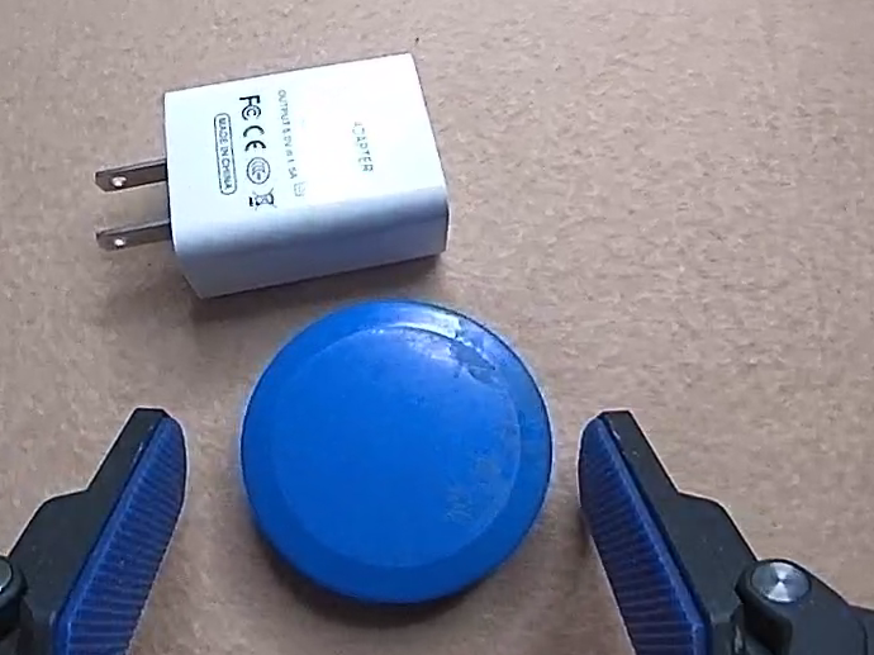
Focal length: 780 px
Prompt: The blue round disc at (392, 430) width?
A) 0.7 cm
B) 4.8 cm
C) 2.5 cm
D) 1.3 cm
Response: B)

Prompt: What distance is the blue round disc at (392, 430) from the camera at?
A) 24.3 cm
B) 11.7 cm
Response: B)

